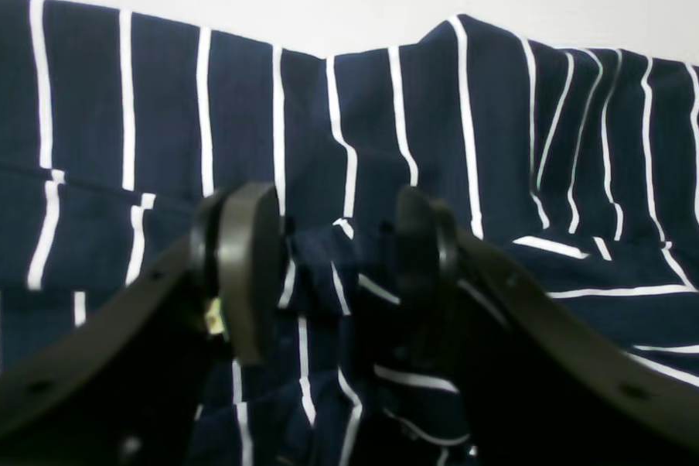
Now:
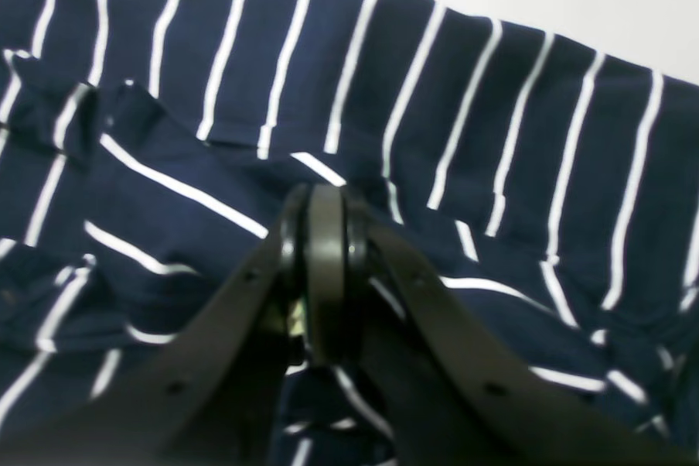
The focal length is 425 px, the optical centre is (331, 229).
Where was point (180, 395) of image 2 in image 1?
on the gripper
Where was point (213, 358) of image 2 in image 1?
on the gripper
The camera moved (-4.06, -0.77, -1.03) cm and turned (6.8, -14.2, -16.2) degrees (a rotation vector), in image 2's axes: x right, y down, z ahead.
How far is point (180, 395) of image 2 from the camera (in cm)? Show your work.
In image 1: it moves with the camera, so can't triangulate
Depth ≈ 5.7 cm
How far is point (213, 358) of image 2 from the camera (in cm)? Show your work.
In image 1: it moves with the camera, so can't triangulate
Depth ≈ 6.3 cm
